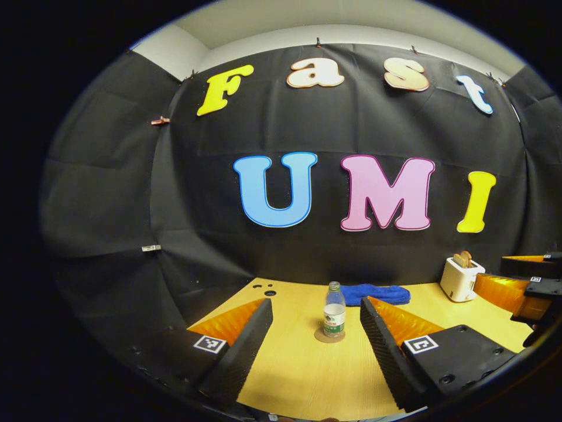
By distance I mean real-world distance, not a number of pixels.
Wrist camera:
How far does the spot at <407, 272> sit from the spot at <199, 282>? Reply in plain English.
The distance from the spot at <199, 282> to the spot at <407, 272> is 1013 millimeters.
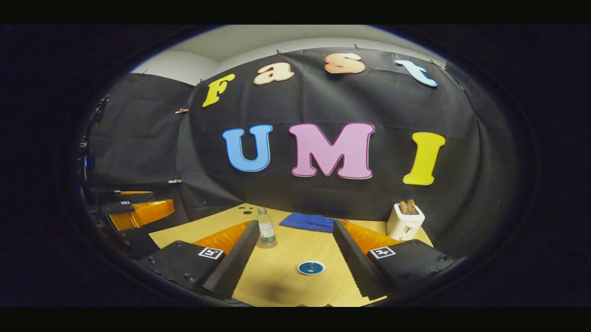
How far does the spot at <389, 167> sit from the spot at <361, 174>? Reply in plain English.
The distance from the spot at <361, 174> to the spot at <389, 167> is 142 millimeters.
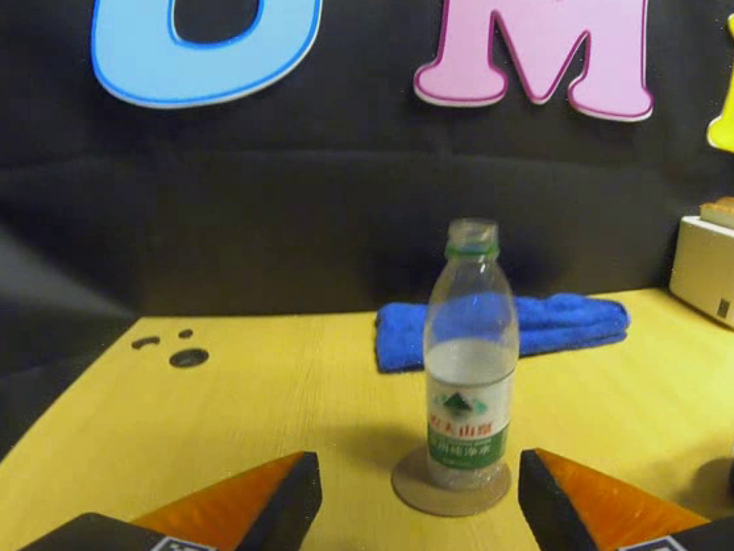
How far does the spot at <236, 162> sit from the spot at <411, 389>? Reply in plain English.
The distance from the spot at <411, 389> to the spot at <236, 162> is 358 millimeters.
